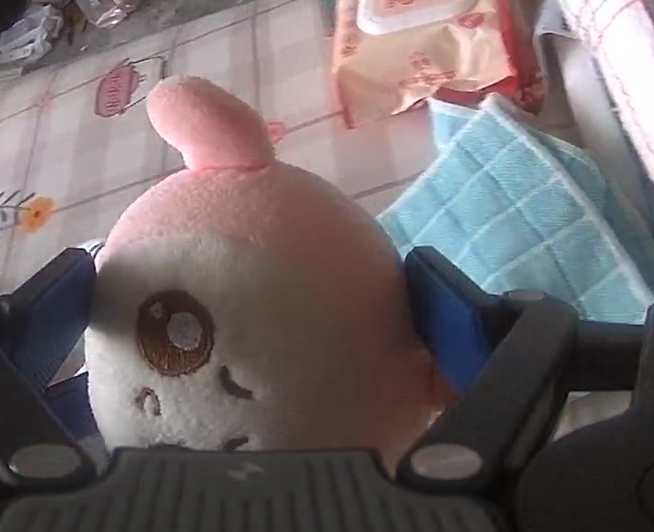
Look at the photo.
Query: which of the spot at column 452, row 94 and the spot at column 421, row 269 does the camera see from farther away
Result: spot at column 452, row 94
Query: Out of the spot at column 24, row 514 and the spot at column 371, row 177, which is closer in?
Result: spot at column 24, row 514
Query: between the spot at column 439, row 37 and the spot at column 1, row 45 which is further from camera
Result: spot at column 1, row 45
Query: does the spot at column 49, row 243 sit further than 0.2 meters away from the lens
Result: yes
